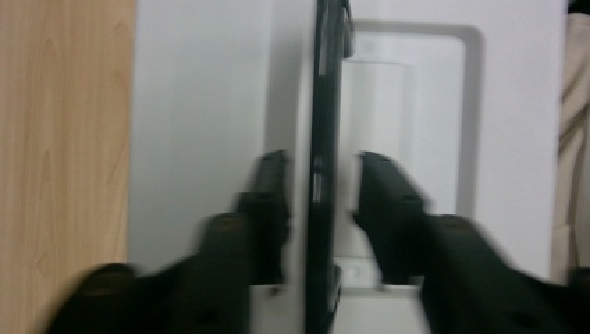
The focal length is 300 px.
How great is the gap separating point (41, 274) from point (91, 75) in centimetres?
18.5

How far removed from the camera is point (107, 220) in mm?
269

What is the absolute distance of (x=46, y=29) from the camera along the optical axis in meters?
0.27

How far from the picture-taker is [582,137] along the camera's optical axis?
0.29 m

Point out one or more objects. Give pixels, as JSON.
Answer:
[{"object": "upright handle", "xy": [323, 105]}]

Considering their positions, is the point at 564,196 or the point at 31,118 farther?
the point at 564,196

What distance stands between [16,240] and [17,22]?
0.19 metres

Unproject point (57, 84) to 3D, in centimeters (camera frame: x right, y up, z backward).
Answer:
(-21.2, 7.4, -26.8)

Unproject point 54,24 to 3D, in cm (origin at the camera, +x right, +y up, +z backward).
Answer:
(-21.4, 12.7, -26.7)

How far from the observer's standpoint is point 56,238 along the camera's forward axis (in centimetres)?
27.0

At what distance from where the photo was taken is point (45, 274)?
27.0cm

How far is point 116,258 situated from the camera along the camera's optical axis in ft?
0.88

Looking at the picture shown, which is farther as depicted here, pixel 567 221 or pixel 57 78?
pixel 567 221

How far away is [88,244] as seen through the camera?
26.9cm

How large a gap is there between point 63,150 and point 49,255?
95 mm

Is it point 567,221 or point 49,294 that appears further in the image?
point 567,221

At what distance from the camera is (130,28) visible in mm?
267
